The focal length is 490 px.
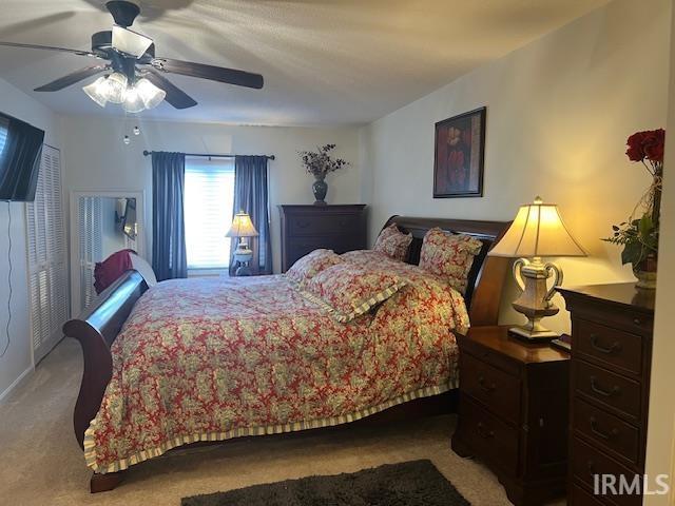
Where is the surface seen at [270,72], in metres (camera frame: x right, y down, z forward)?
(-0.47, -1.27, 3.42)

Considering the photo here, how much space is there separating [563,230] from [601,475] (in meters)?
1.15

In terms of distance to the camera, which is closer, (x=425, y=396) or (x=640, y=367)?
(x=640, y=367)

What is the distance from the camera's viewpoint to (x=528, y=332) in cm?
251

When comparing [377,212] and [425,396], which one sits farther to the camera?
[377,212]

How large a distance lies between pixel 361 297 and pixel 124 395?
131cm

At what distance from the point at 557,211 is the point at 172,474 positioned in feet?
7.92

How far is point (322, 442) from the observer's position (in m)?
2.88

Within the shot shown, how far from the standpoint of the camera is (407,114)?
4.51m

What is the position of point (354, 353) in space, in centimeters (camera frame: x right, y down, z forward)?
(10, 56, 270)

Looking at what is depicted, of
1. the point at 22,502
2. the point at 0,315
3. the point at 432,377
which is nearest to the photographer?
the point at 22,502

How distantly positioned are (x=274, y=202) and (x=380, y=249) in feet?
6.23

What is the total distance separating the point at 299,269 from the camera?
3803 millimetres

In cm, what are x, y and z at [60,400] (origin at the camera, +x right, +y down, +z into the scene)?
(-198, 105, 347)

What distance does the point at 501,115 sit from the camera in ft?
10.4

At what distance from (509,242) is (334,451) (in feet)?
4.98

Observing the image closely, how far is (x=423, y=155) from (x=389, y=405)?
7.54 ft

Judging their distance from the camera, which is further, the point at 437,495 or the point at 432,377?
the point at 432,377

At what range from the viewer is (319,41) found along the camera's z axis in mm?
2811

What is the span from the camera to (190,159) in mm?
5328

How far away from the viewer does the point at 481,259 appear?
311cm

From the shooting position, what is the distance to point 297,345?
103 inches

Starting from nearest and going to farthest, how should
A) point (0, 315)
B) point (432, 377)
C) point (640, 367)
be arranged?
1. point (640, 367)
2. point (432, 377)
3. point (0, 315)
